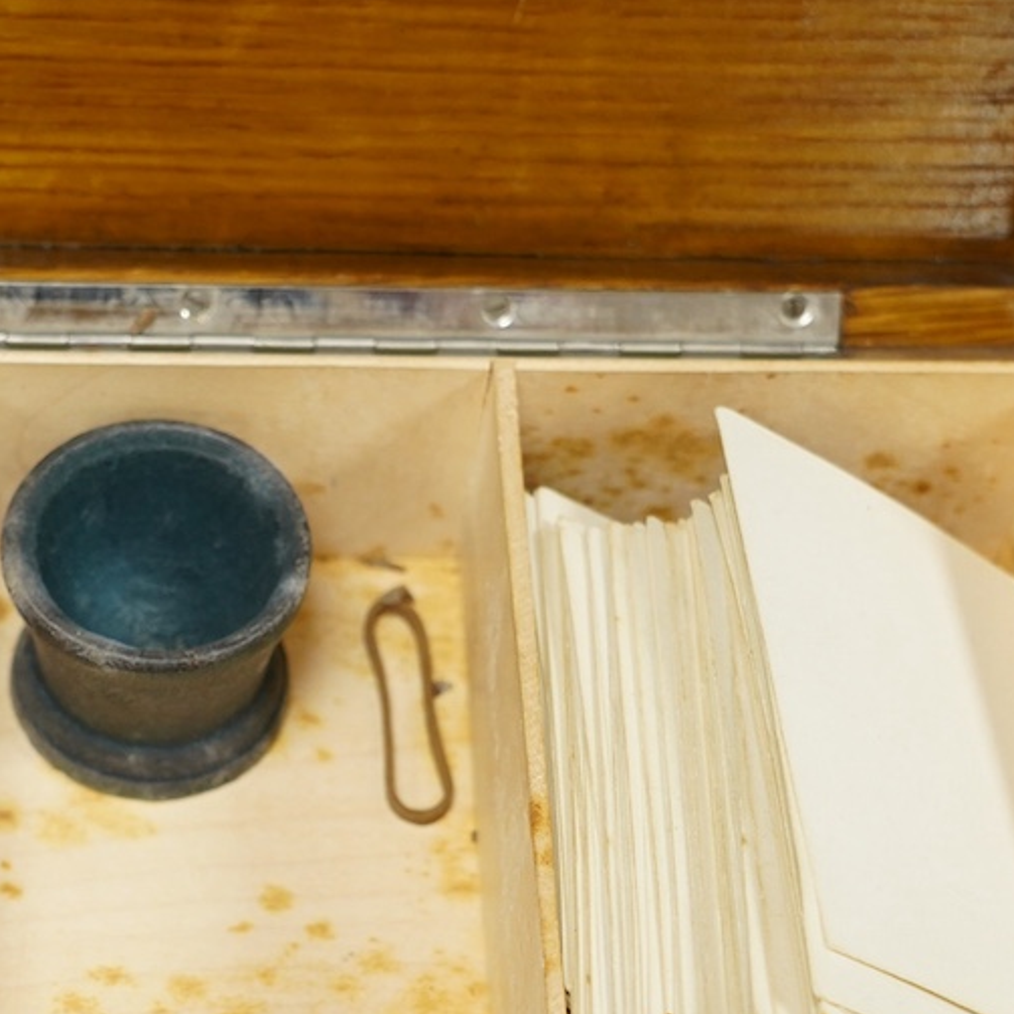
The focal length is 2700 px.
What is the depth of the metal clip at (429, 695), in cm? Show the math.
Opposite edges: (396, 585), (429, 824)
Actual size ~ 3.8 cm
Size in the image = sqrt((429 - 396)**2 + (824 - 585)**2) = 241 px
Depth = focal length * actual size / size in the image = 2700 * 3.8 / 241 = 42.6 cm
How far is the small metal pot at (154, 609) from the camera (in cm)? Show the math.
Opposite edges: (154, 421), (154, 797)
Actual size ~ 5.8 cm
Size in the image = 797 - 421 = 376 px
Depth = focal length * actual size / size in the image = 2700 * 5.8 / 376 = 41.6 cm
